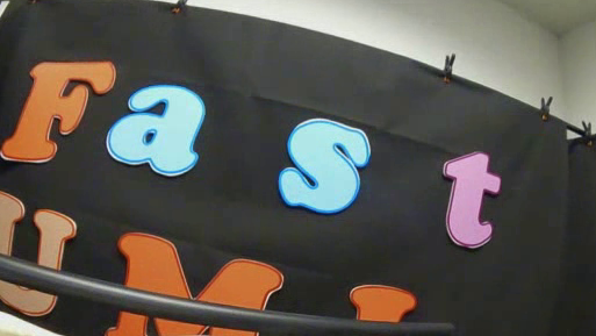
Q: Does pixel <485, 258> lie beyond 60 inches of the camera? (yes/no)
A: no
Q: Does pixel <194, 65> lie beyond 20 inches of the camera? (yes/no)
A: yes
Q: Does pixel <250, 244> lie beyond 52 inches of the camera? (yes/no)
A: no
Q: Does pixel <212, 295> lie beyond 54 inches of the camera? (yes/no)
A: no
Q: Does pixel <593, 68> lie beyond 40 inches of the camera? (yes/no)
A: yes
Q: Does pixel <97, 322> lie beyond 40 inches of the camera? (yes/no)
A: no
